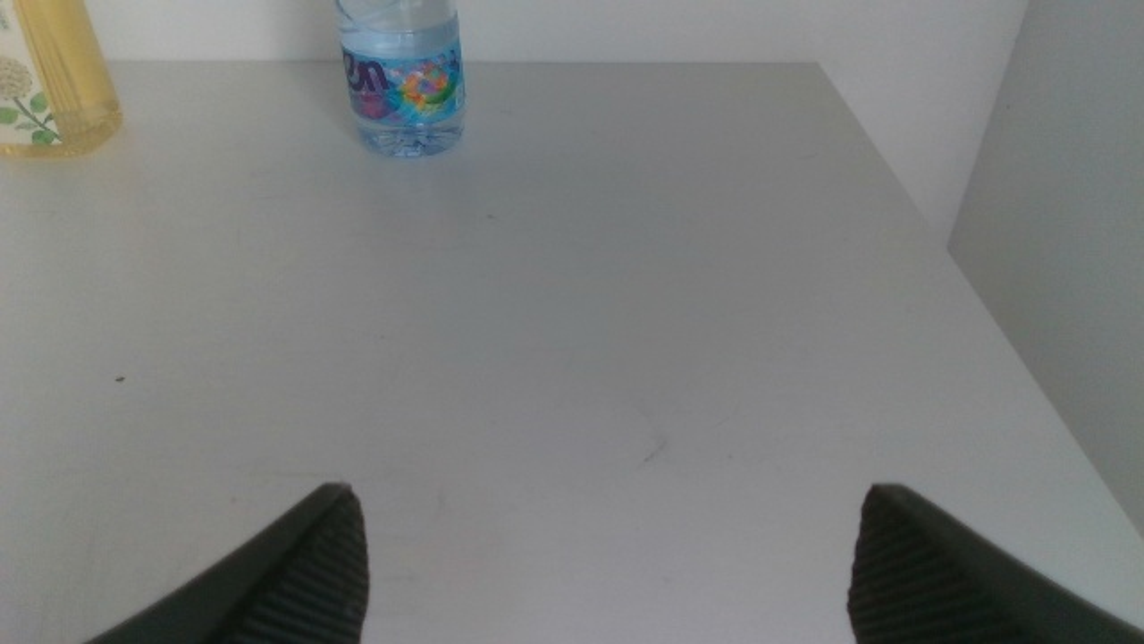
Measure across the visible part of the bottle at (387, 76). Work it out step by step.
True span ≈ 6.5 cm
Edges: (348, 81), (462, 69)
Apparent span = sqrt((462 - 348)^2 + (81 - 69)^2) = 115 px
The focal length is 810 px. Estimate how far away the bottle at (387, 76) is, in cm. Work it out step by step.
Distance from the camera = focal length * true span / apparent span = 810 * 6.5 / 115 = 45.8 cm
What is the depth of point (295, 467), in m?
0.288
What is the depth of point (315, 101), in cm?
54.5
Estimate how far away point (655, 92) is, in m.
0.569
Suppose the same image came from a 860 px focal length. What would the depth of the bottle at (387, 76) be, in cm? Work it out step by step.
Distance from the camera = focal length * true span / apparent span = 860 * 6.5 / 115 = 48.6 cm
